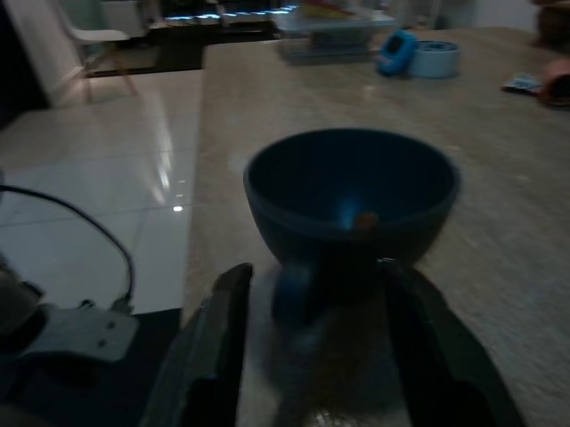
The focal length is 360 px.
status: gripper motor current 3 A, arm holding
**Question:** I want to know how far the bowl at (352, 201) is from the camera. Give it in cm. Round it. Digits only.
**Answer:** 24

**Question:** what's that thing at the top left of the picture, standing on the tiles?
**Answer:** a white chair

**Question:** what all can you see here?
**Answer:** a dark blue bowl on a counter between two black gripper fingers, with a clear plastic container, a blue item and a roll of tape-like stuff behind it, plus a chair and a cable off to the left.

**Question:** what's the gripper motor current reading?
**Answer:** 3 A

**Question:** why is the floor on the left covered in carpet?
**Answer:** it isn't, it's shiny pale tile

